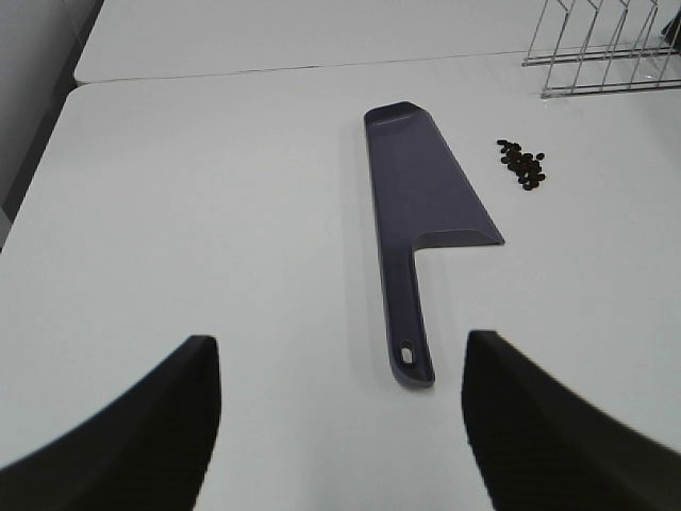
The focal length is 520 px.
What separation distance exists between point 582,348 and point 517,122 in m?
0.27

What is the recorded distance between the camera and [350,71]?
0.65 meters

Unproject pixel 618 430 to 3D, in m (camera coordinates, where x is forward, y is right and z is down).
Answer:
(0.079, 0.042, 0.029)

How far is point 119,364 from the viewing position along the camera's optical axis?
0.40 m

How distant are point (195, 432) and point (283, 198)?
1.360 ft

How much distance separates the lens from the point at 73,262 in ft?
1.52

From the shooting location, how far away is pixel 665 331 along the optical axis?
1.350 feet

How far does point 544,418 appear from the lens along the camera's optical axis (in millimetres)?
82

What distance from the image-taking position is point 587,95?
61.3 centimetres

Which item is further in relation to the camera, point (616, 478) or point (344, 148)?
point (344, 148)

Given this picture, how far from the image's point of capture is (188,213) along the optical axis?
0.50 meters

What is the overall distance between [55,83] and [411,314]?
0.57m

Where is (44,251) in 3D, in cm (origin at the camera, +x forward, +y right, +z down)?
(46.9, -26.1, 1.7)

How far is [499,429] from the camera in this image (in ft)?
0.33

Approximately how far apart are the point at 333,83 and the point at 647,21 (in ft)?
1.45

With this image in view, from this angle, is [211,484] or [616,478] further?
[211,484]

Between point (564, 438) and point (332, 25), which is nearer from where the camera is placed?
point (564, 438)

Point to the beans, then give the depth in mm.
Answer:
(521,164), 536 mm
